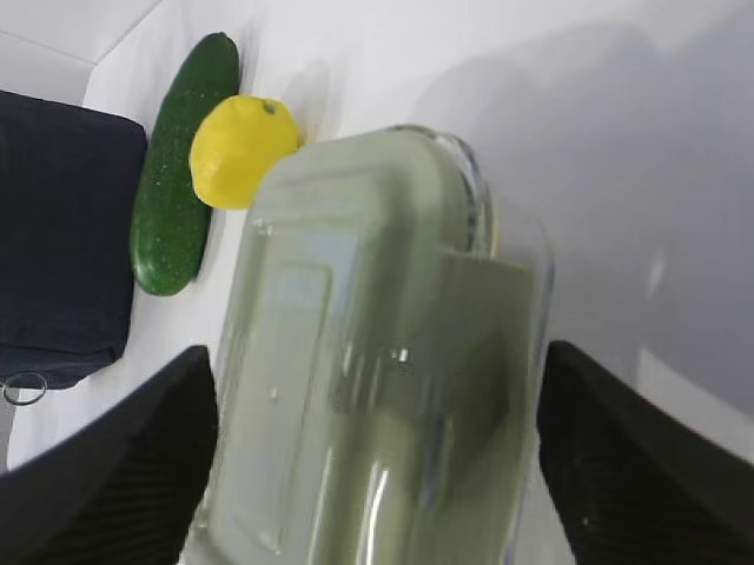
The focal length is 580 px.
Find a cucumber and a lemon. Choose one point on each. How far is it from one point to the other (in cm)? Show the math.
Cucumber: at (171, 220), depth ≈ 35.0 cm
Lemon: at (250, 132), depth ≈ 26.4 cm
Gap across the image ≈ 7.5 cm
Depth gap = 35.0 - 26.4 = 8.6 cm
Straight-line distance = sqrt(gap across the image^2 + depth gap^2) = sqrt(7.5^2 + 8.6^2) = 11.4 cm
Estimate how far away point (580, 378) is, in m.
0.101
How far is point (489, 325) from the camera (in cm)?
11.7
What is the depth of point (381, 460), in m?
0.114
